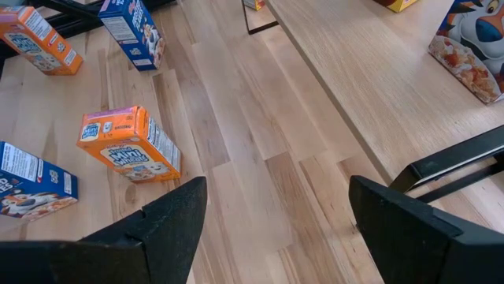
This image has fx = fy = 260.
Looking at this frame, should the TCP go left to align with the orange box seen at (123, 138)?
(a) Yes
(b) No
(a) Yes

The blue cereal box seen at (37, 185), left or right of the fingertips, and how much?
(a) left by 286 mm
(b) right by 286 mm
(a) left by 286 mm

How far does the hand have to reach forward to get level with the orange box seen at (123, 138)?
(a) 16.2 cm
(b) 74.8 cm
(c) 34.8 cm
(a) 16.2 cm

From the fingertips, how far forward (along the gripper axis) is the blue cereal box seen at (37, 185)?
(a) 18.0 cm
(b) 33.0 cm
(a) 18.0 cm

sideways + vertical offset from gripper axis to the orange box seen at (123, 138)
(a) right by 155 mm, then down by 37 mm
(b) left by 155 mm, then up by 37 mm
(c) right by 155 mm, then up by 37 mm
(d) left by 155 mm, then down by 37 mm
(d) left by 155 mm, then down by 37 mm

